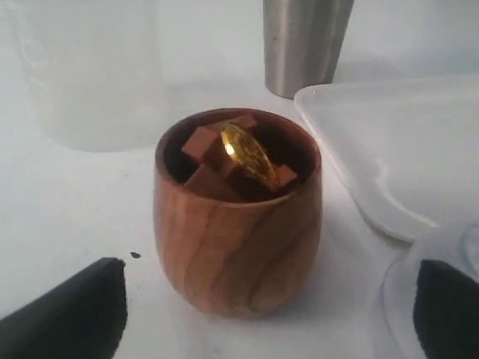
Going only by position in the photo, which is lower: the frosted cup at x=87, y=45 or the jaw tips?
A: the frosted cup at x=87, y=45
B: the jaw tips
B: the jaw tips
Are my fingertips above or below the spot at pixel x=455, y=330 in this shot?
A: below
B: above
B: above
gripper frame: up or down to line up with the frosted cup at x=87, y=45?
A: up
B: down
A: up
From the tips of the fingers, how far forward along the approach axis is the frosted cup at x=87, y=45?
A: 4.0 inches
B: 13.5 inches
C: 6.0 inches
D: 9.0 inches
C: 6.0 inches
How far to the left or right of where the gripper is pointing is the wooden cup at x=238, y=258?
Left 0.4 inches
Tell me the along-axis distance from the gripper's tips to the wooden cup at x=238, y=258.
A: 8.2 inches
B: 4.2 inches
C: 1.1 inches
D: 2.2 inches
C: 1.1 inches
